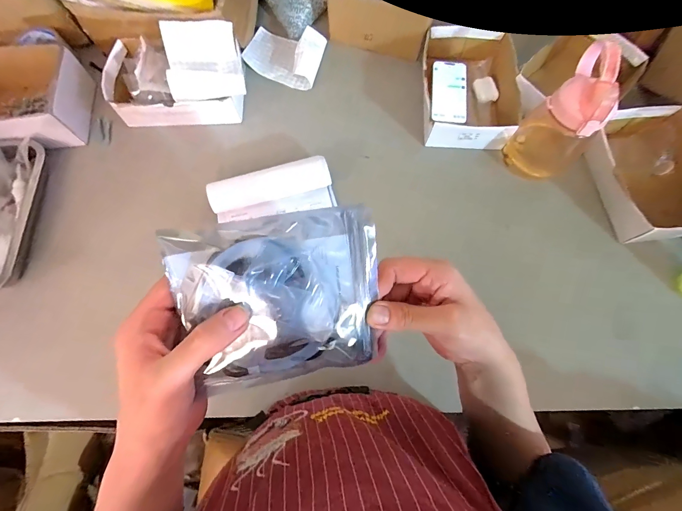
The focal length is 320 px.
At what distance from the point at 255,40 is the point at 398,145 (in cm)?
39.5

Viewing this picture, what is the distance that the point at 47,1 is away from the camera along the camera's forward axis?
62.2cm

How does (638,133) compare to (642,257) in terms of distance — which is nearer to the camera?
(638,133)

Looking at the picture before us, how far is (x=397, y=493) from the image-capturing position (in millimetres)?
214

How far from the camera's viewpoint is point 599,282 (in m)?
0.54

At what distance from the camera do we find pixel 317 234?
0.769 feet

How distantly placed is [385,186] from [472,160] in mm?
183

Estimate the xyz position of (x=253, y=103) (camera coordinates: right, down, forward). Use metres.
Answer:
(-0.185, -0.323, 0.684)

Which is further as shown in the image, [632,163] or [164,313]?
[632,163]

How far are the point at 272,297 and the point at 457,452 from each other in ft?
0.65

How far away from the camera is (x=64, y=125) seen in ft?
1.95

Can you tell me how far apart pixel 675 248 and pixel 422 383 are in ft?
1.97

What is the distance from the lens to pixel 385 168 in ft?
2.24

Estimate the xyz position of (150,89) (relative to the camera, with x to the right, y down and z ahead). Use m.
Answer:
(-0.355, -0.309, 0.600)

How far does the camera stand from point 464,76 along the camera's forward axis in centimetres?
68.9

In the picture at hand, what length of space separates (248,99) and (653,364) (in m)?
0.95

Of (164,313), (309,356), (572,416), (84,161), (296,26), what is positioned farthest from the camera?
(572,416)

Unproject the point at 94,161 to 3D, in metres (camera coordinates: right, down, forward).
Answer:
(-0.495, -0.188, 0.649)

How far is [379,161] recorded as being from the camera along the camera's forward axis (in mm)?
681

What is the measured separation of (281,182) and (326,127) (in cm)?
20.1

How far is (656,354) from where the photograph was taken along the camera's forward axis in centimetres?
60.1

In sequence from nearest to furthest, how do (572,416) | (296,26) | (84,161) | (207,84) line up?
(207,84) → (84,161) → (296,26) → (572,416)

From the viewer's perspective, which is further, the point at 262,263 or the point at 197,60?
the point at 197,60
